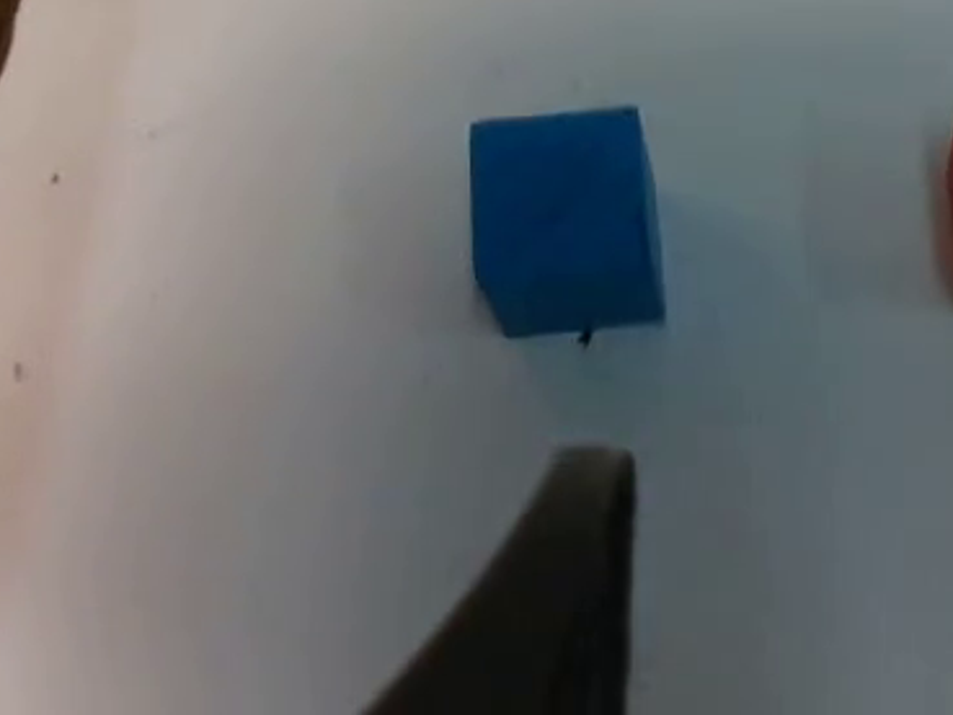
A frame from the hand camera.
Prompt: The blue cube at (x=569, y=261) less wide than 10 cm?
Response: Yes.

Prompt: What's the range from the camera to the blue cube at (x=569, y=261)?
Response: 40.8 cm.

